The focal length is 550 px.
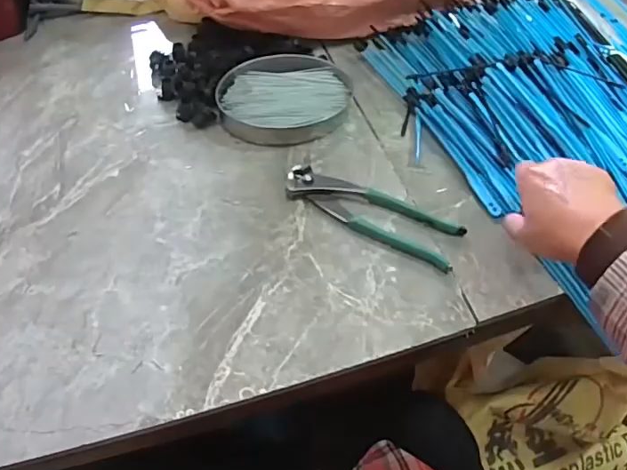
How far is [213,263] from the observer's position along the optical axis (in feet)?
1.429

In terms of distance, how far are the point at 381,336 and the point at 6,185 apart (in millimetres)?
381

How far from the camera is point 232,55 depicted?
0.572 m

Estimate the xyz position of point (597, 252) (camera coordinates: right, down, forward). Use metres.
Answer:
(0.186, 0.009, 0.324)

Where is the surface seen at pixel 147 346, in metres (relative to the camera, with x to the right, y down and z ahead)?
(-0.126, 0.081, 0.390)

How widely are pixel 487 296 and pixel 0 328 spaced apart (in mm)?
403

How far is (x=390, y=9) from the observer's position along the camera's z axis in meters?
0.602

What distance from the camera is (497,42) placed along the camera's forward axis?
0.570 metres

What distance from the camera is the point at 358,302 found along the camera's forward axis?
0.427m

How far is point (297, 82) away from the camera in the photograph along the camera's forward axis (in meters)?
0.553

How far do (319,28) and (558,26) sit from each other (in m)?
0.285

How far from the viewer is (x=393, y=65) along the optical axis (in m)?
0.588

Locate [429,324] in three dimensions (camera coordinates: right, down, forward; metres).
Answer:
(0.091, 0.070, 0.419)

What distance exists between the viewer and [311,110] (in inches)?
20.52

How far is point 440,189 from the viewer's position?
19.83 inches
